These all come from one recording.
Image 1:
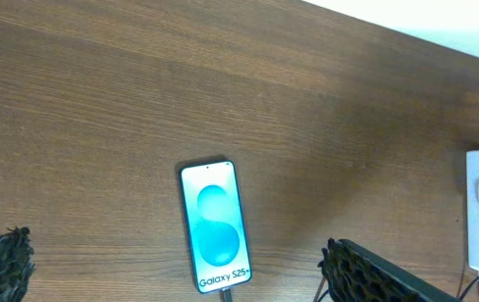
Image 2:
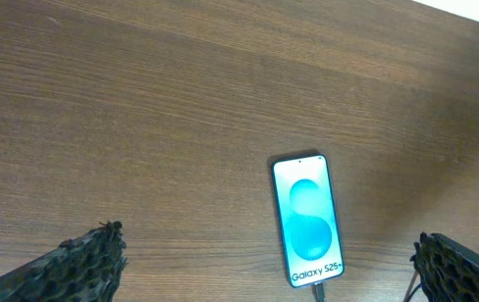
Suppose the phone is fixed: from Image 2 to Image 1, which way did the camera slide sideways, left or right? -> right
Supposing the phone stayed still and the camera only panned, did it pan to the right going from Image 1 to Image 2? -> no
